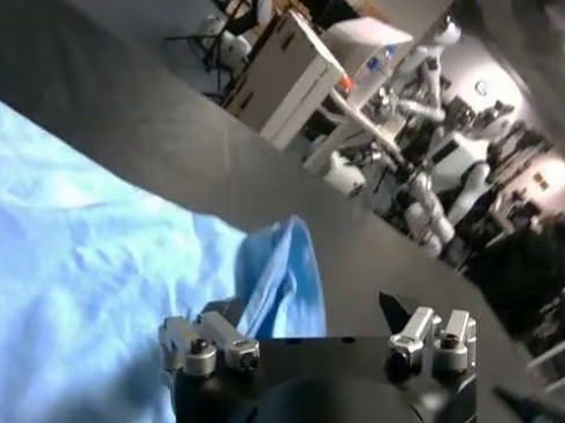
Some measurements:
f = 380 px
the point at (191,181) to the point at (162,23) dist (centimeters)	320.5
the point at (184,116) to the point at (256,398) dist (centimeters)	36.8
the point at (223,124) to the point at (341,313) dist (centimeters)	28.1
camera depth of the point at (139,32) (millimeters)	2645
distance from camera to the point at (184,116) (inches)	17.5
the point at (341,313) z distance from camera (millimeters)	399
